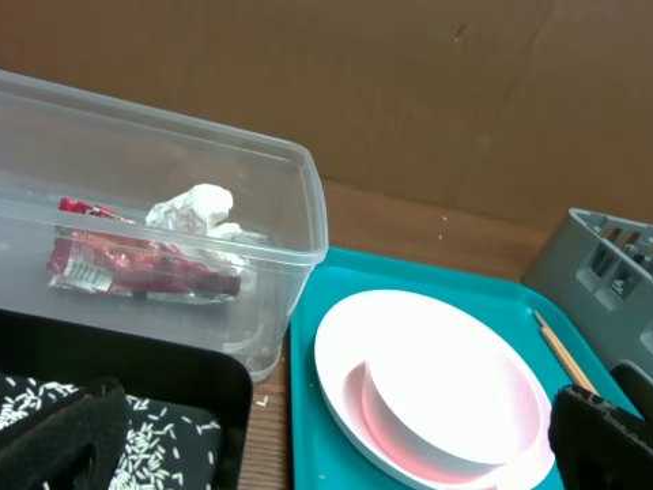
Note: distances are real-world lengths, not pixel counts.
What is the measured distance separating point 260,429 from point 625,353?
350 millimetres

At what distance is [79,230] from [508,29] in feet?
1.762

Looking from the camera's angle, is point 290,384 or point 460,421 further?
point 290,384

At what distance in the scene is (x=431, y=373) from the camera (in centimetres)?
31.1

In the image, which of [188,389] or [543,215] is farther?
[543,215]

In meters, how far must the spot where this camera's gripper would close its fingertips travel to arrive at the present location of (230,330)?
0.192

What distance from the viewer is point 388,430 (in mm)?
253

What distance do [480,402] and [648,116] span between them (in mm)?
564

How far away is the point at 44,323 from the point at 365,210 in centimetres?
40.5

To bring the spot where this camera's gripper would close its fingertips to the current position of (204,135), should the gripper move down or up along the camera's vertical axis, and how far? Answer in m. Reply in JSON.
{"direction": "up", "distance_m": 0.128}

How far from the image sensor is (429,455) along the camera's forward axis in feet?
0.794

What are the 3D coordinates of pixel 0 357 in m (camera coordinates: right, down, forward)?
(-0.182, 0.063, 0.250)

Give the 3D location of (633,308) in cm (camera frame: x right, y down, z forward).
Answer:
(29.3, 6.0, 40.7)

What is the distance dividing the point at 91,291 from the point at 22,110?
8.28 inches

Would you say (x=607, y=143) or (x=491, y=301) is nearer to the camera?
(x=491, y=301)

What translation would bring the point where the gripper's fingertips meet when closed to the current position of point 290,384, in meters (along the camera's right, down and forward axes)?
(-0.027, 0.061, 0.206)

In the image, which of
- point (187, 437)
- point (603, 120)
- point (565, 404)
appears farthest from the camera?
point (603, 120)

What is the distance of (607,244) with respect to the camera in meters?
0.445

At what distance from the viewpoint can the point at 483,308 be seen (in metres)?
0.456

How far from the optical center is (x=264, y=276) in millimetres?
254

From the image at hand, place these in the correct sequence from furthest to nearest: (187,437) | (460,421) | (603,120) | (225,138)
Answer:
(603,120)
(225,138)
(460,421)
(187,437)

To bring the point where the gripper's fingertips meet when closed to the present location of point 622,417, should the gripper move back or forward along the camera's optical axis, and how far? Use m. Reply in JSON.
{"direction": "back", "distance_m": 0.021}

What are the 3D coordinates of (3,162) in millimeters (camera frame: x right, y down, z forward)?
(-274, -70, 382)

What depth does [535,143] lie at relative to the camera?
62.4 centimetres

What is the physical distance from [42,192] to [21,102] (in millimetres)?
79

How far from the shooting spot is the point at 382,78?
1.838 feet

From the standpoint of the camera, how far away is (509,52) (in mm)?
554
